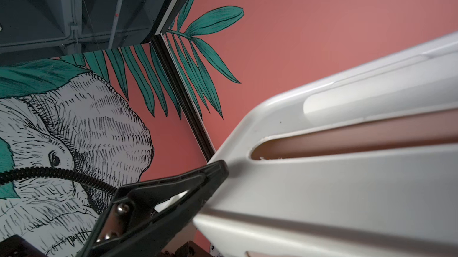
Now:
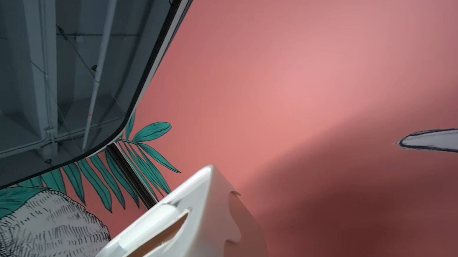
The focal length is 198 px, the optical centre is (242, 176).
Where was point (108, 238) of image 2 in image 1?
[150, 143]
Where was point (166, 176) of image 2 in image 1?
[218, 85]
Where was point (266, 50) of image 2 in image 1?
out of view
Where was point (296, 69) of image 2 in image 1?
out of view
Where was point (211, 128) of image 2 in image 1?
[304, 19]
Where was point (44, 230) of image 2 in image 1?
[89, 118]
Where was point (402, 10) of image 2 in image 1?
out of view
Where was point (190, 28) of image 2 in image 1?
out of view
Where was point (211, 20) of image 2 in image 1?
out of view
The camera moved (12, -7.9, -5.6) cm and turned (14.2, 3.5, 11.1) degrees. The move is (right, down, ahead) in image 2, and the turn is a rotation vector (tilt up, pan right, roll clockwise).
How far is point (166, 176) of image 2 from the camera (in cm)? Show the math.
In image 1: (218, 85)
Lens distortion: small, but non-square pixels can throw off triangulation
Depth ≈ 67.6 cm
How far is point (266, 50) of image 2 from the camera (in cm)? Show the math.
In image 1: out of view, so can't triangulate
Depth ≈ 32.6 cm
